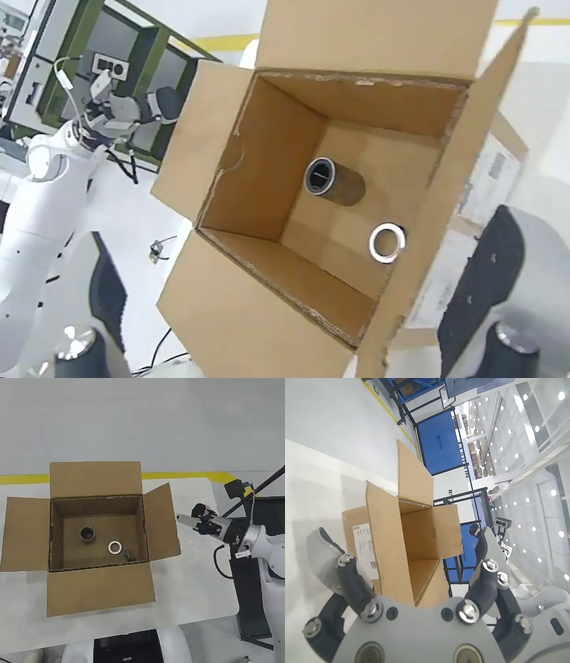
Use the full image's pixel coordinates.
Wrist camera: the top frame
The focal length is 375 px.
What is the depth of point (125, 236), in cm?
258.0
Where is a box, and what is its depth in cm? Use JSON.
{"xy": [253, 152], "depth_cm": 53.2}
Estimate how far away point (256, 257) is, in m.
0.473
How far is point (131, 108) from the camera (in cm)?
57.6
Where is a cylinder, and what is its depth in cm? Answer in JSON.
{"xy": [336, 183], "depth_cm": 49.0}
